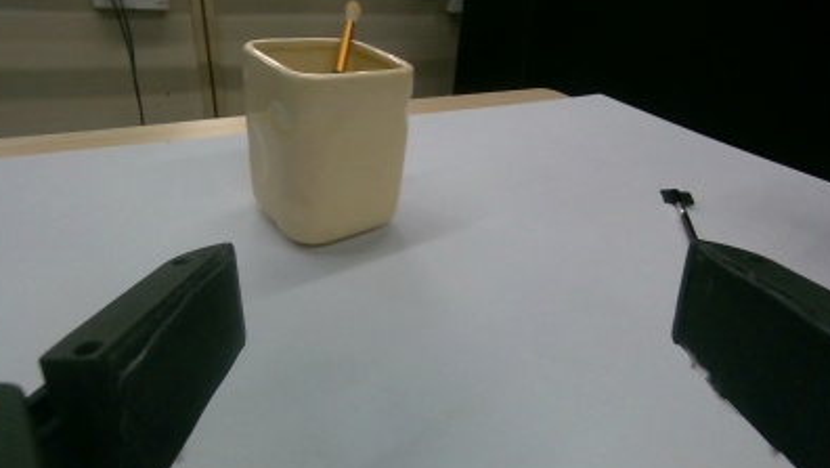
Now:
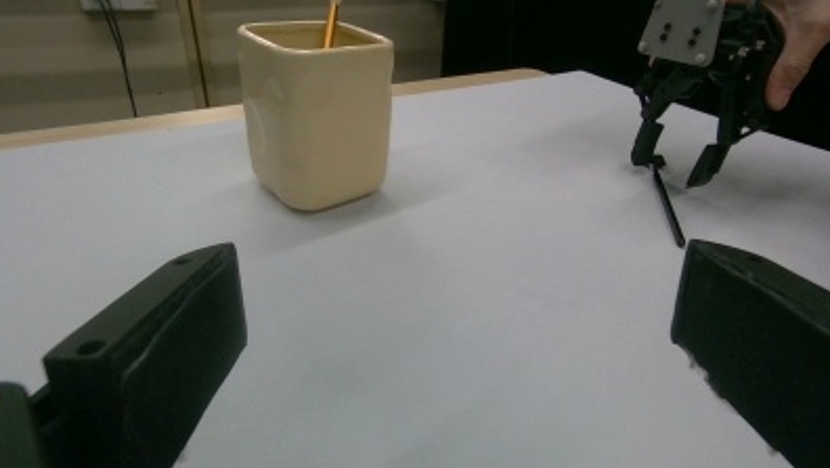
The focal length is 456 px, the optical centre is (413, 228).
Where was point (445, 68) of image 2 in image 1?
[458, 84]
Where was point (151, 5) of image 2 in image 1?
[164, 5]
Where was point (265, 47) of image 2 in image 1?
[272, 68]
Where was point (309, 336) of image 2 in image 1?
[305, 399]
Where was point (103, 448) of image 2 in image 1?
on the gripper
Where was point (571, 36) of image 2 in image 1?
[586, 55]
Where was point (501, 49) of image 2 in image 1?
[515, 64]
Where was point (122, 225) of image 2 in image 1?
[108, 253]
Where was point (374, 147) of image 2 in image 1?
[385, 178]
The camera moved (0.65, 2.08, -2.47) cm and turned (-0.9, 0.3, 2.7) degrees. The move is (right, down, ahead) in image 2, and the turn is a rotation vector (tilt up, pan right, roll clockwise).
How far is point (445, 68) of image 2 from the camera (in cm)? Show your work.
In image 1: (458, 84)
Lens distortion: small
Corrected for the turn = (458, 84) rotated by (0.9, -0.3, -2.7) degrees = (449, 74)
Disparity in y = 74 - 68 = 6 px, too small to triangulate
Depth by eye ≈ 151.6 cm
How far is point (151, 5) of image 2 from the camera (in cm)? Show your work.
In image 1: (164, 5)
Lens distortion: small
Corrected for the turn = (164, 5) rotated by (0.9, -0.3, -2.7) degrees = (148, 8)
Disparity in x = 148 - 151 = -3 px, too small to triangulate
Depth by eye ≈ 121.1 cm
